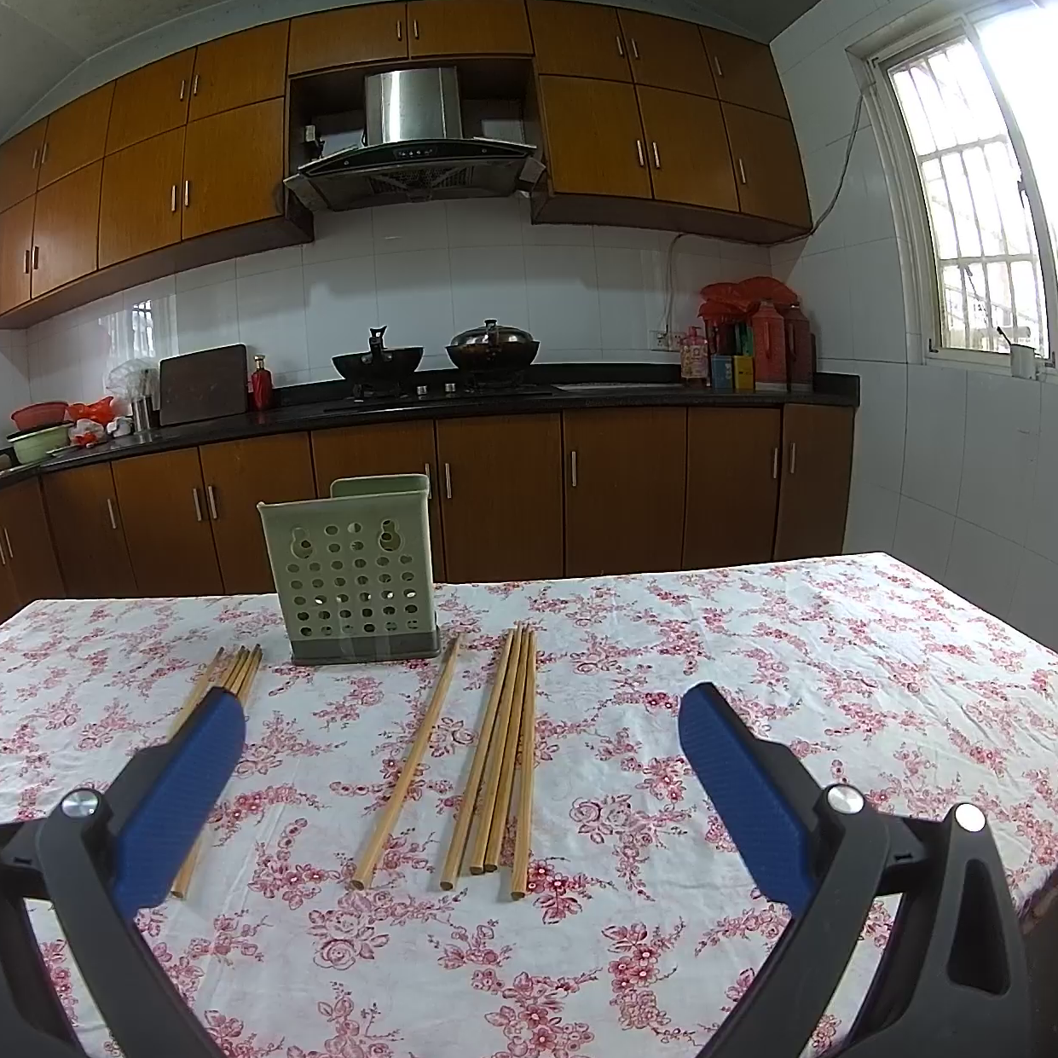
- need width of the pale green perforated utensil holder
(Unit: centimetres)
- My estimate is 12.5 cm.
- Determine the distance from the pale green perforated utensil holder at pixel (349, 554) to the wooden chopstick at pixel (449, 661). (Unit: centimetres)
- 11.5 cm or so.
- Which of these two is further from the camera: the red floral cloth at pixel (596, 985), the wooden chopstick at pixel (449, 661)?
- The wooden chopstick, I'd say.
